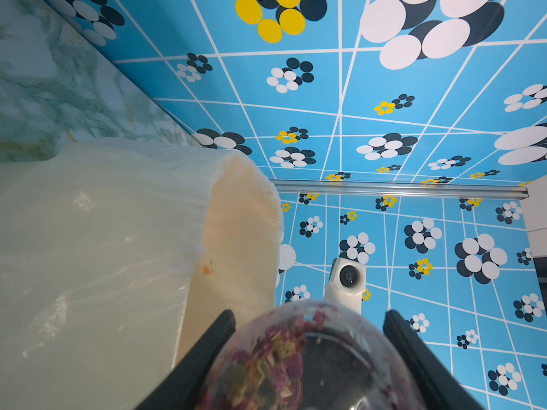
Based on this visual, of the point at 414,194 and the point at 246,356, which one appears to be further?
the point at 414,194

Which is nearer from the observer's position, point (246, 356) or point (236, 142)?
point (246, 356)

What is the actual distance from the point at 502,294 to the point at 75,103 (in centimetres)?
99.8

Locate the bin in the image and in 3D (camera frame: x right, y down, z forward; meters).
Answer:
[72, 248], at (-0.095, 0.019, 0.127)

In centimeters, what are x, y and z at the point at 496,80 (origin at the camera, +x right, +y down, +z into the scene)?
(35.3, -18.5, 30.8)

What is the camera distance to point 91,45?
35.7 cm

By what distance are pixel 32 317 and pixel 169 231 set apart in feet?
0.212

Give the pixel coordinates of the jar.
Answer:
[304, 354]

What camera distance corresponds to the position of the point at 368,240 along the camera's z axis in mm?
721

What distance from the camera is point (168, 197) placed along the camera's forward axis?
140mm

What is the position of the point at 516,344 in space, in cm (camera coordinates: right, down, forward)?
(63.4, 34.5, 53.4)

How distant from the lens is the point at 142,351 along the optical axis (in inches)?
5.01

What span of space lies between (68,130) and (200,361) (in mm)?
380

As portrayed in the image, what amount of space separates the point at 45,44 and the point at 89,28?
7.7cm

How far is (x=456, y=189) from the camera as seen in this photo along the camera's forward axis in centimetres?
66.1

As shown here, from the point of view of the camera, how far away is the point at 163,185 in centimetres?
14.1

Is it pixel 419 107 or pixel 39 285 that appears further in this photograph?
pixel 419 107

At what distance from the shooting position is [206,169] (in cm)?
15.5

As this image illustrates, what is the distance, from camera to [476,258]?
0.614 m
